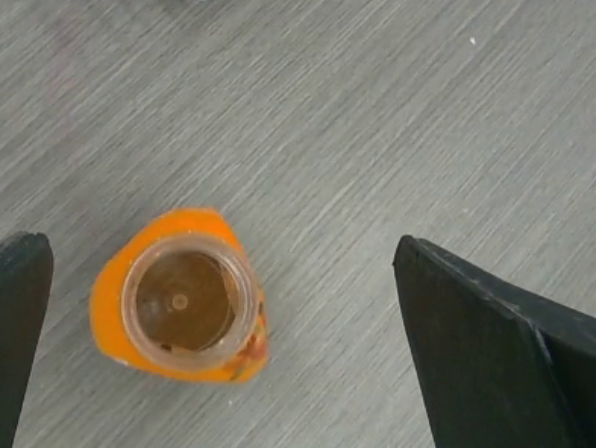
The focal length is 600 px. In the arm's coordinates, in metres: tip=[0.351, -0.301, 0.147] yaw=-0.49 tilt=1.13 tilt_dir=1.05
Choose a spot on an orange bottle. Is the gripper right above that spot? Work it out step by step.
Orange bottle: pixel (176, 302)
Spot straight below the gripper: (216, 263)
Error right in the image ≈ -0.011 m
Error up in the image ≈ -0.011 m
Image right, in the arm's axes = (cos(yaw), sin(yaw)) = (cos(-0.49), sin(-0.49)) = (0.882, -0.471)
Image up, in the arm's axes = (-sin(yaw), cos(yaw)) = (0.471, 0.882)
Move = error right × image right + error up × image up = -0.011 × (0.882, -0.471) + (-0.011) × (0.471, 0.882) = (-0.015, -0.005) m
Target = tip + move = (0.351, -0.301) + (-0.015, -0.005) = (0.336, -0.306) m
Length of the move = √((-0.015)² + (-0.005)²) = 0.016 m
Lined up (within 0.02 m)? 0.016 < 0.02, so yes
